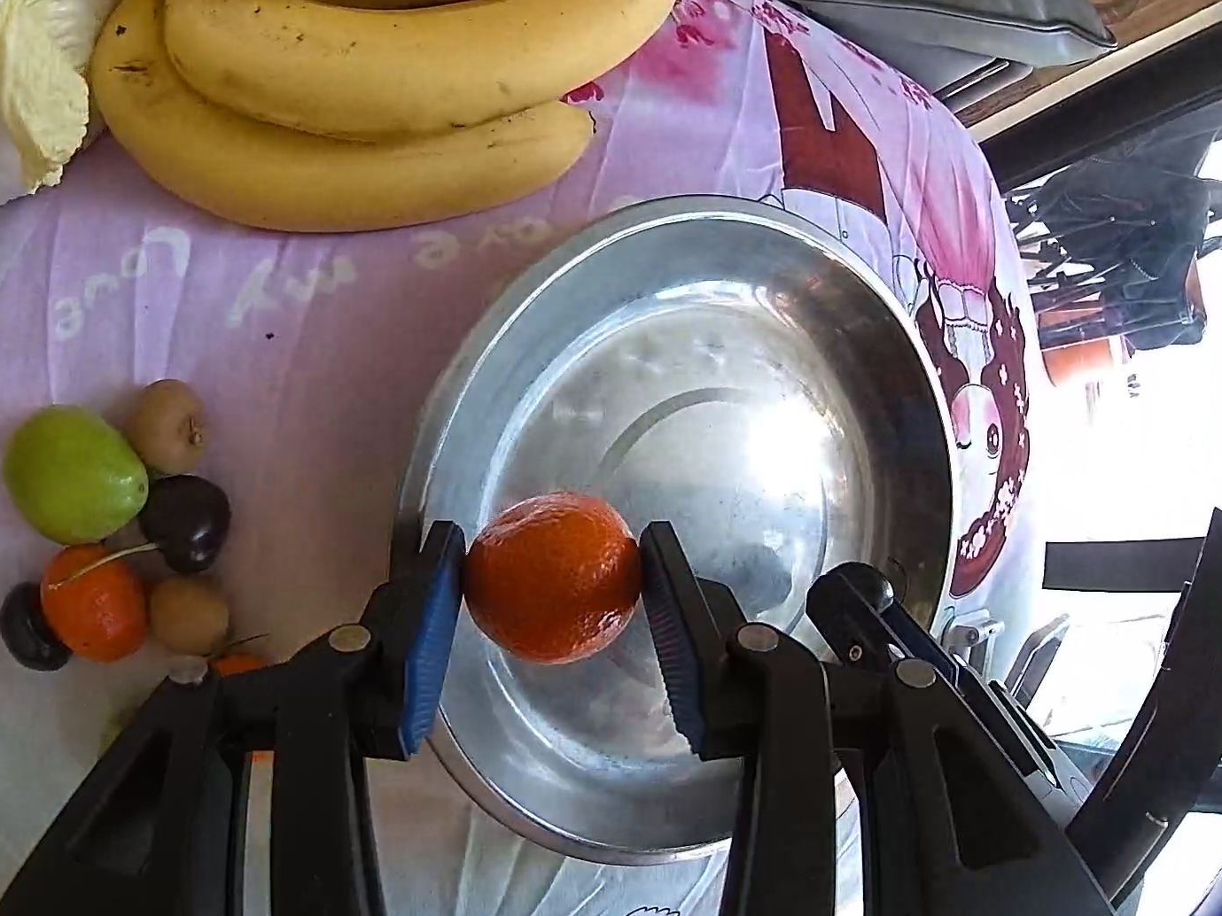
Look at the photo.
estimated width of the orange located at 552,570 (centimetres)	3.9
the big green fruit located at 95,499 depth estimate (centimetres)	10.5
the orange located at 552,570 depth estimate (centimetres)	10.3
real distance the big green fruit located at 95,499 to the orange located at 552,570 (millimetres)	120
